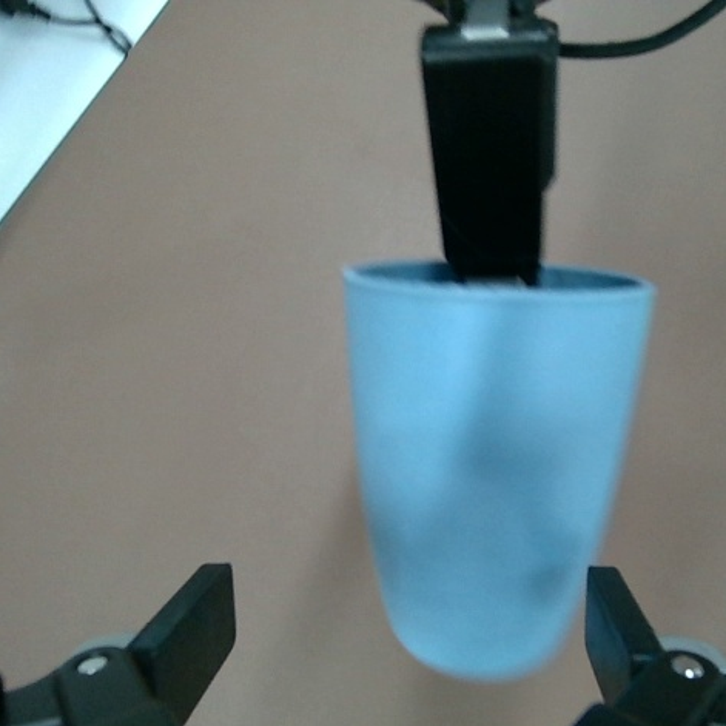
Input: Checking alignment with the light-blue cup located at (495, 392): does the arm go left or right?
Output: Right
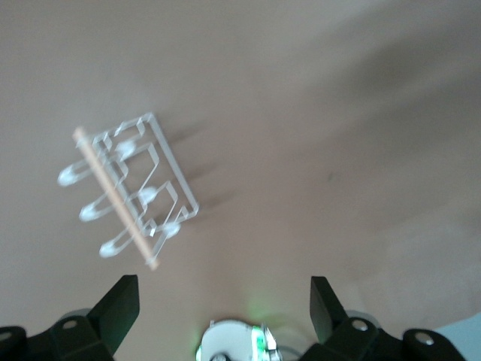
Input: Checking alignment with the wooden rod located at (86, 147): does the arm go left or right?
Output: Left
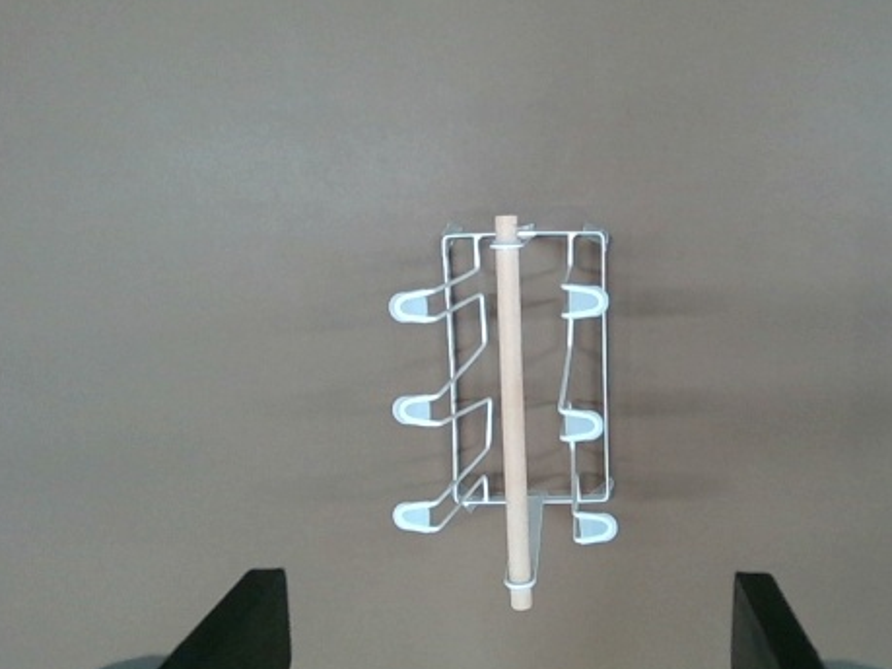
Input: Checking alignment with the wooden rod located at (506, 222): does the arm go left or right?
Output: Left
